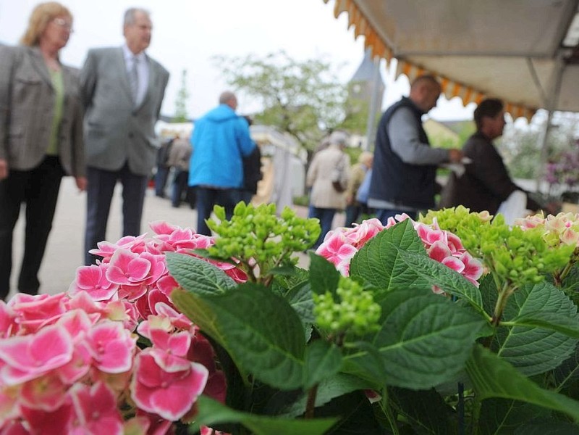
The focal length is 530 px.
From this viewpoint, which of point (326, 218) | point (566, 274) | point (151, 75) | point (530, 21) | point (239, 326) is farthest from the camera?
point (326, 218)

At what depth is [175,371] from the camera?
1.34ft

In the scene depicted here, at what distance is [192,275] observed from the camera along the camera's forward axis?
0.51m

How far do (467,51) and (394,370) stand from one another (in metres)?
5.70

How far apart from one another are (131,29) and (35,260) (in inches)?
66.3

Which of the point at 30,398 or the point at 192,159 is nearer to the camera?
the point at 30,398

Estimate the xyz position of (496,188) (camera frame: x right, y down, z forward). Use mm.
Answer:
(1411, -200, 3617)

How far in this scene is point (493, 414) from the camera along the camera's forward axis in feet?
1.69

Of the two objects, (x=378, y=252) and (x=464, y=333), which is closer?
(x=464, y=333)

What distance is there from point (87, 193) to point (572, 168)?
5.96 meters

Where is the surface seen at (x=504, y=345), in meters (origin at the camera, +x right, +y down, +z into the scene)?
(0.21, 0.12, 0.52)

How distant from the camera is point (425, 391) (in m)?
0.50

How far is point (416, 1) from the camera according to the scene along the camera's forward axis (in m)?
4.41

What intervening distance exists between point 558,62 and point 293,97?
63.5ft

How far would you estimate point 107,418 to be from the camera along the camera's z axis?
0.37m

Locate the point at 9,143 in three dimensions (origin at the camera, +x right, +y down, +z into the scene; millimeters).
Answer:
(-1639, -431, 3104)

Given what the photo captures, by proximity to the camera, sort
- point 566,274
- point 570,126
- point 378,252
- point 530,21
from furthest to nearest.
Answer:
point 570,126
point 530,21
point 566,274
point 378,252

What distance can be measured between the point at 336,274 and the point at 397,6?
15.1 ft

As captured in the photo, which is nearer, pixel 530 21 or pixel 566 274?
pixel 566 274

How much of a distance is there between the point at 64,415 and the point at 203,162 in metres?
5.09

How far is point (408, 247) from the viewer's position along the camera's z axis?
59 cm

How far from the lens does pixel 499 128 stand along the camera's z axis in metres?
3.78

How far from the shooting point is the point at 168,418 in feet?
1.26
